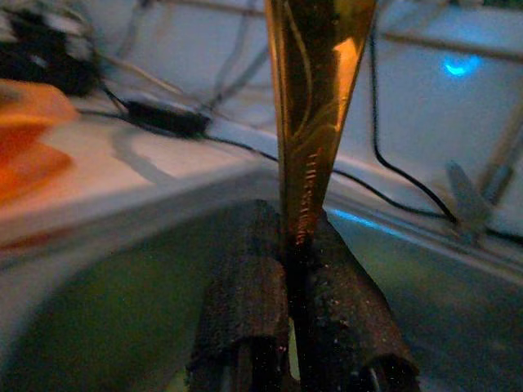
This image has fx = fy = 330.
the spot at pixel 205,318 depth value	2.4 in
the spot at pixel 119,151 depth value	15.7 in
the spot at pixel 508,44 depth value	13.1 in
the spot at pixel 176,128 depth value	20.5 in
